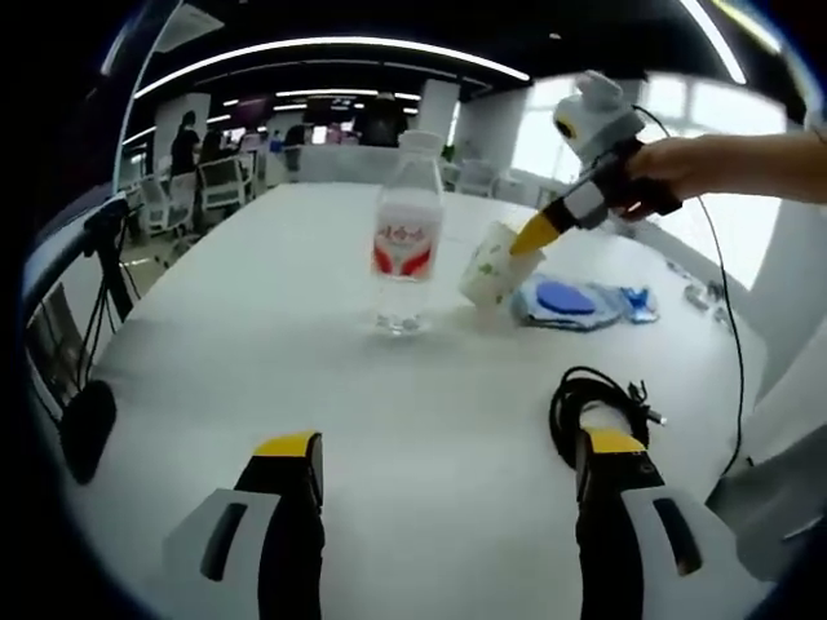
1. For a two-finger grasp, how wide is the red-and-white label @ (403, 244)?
4.7 centimetres.
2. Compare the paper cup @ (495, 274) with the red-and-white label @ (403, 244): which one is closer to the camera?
The red-and-white label.
